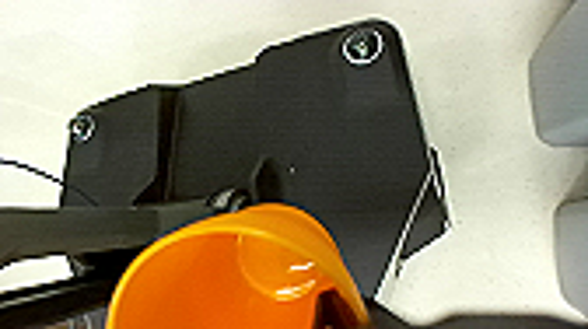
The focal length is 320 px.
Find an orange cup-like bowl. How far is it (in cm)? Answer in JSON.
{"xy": [243, 271], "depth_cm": 16.3}
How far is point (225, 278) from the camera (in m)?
0.155
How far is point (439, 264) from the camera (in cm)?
64.9
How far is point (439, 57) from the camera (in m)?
0.693
